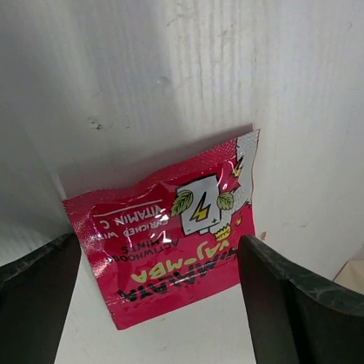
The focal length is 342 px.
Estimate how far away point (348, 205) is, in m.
0.212
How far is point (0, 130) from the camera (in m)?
0.114
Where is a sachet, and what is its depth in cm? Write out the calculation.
Pixel: (170, 227)
Endpoints: (91, 266), (251, 206)
Size in pixels = sqrt((251 - 91)^2 + (266 - 206)^2) = 171 px
Real size: about 8.3 cm
Distance from the camera = focal length * real size / size in pixels = 342 * 8.3 / 171 = 16.6 cm
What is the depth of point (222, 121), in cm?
14.3
